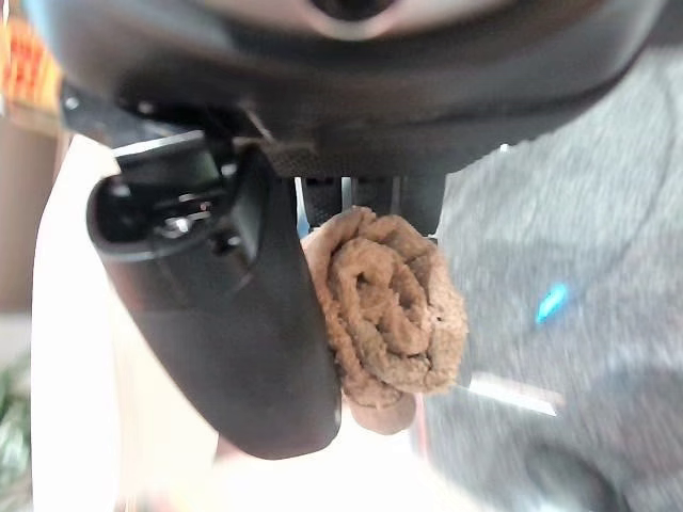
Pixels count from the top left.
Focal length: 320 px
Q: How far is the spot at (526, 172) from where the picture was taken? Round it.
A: Approx. 47 centimetres.
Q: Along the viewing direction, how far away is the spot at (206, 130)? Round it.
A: Approx. 6 centimetres.
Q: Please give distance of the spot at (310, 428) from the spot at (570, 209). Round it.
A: Approx. 48 centimetres.
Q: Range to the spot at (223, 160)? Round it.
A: Approx. 6 centimetres.
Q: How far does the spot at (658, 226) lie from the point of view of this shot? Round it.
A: Approx. 37 centimetres.
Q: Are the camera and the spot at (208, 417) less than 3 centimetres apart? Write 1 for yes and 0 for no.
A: 0
